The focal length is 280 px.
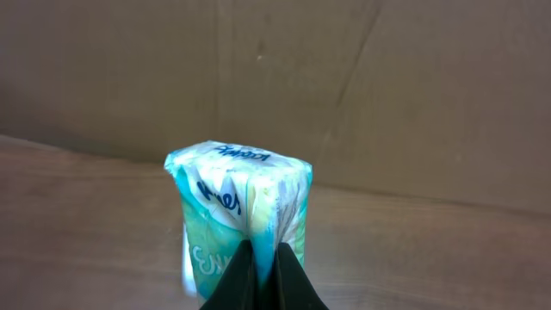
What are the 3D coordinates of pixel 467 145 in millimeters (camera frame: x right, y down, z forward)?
(252, -10, 360)

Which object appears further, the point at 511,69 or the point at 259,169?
the point at 511,69

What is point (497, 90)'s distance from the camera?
0.958 ft

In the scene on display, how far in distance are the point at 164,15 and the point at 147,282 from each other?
1.008 feet

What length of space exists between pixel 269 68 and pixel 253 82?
0.028 meters

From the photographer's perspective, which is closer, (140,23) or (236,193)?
(236,193)

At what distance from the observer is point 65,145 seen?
46.4cm

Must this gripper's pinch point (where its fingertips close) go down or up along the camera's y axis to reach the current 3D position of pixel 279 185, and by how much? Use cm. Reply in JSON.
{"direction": "up", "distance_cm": 2.5}

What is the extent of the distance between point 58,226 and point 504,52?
1.811 ft

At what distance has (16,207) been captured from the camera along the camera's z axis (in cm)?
37.9

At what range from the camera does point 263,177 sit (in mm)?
87

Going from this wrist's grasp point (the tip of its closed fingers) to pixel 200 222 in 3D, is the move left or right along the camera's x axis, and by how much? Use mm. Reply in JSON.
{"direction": "left", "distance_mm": 27}

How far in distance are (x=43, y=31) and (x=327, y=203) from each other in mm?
425

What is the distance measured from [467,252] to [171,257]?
0.430 meters

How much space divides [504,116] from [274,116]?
26.8 cm

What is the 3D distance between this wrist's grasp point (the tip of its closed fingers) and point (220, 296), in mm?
37

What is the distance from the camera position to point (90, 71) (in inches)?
13.41

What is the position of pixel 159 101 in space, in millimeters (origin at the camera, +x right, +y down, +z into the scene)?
(-148, -68, 363)

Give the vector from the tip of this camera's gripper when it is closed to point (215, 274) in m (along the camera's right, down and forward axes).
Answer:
(-0.022, 0.013, 0.015)

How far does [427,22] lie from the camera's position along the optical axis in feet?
0.809

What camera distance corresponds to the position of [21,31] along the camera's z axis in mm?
310

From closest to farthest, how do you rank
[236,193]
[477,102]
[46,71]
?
[236,193]
[477,102]
[46,71]

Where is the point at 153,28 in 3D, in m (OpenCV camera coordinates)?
(-0.122, -0.128, 0.284)

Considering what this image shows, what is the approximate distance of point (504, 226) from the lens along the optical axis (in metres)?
0.451

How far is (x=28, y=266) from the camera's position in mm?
337

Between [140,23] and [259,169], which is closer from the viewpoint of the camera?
[259,169]

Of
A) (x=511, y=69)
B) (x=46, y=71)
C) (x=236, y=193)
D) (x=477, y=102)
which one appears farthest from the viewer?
(x=46, y=71)
